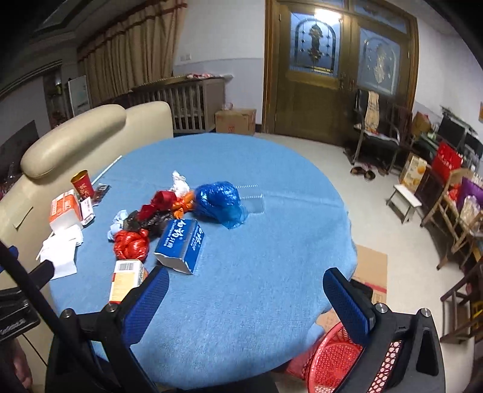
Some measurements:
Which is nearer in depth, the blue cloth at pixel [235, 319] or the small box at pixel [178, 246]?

the blue cloth

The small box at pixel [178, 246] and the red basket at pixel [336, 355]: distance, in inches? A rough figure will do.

15 inches

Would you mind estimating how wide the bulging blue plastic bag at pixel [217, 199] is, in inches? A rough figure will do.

3 inches

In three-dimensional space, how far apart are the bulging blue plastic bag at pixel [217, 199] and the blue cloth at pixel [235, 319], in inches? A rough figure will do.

8 inches

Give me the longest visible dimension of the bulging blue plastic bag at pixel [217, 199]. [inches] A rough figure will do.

5 inches

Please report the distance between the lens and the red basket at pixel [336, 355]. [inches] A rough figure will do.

10 inches

